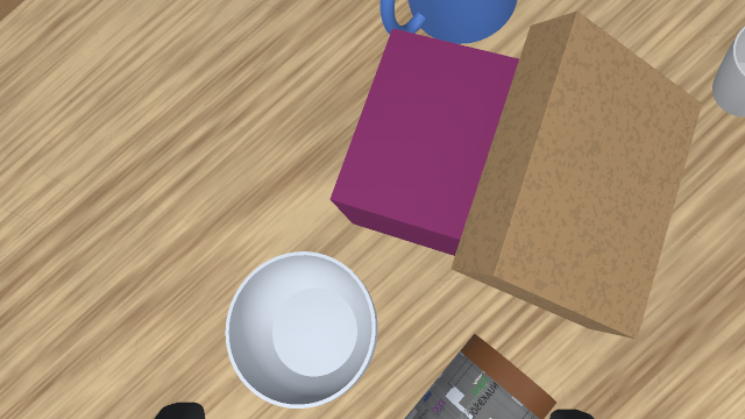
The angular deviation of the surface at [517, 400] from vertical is 67°.
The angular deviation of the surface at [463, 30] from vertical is 1°.
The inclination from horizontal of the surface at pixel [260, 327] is 48°.
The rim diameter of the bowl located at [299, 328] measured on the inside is 100 mm.
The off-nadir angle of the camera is 17°.
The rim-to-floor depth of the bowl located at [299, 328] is 41 mm.
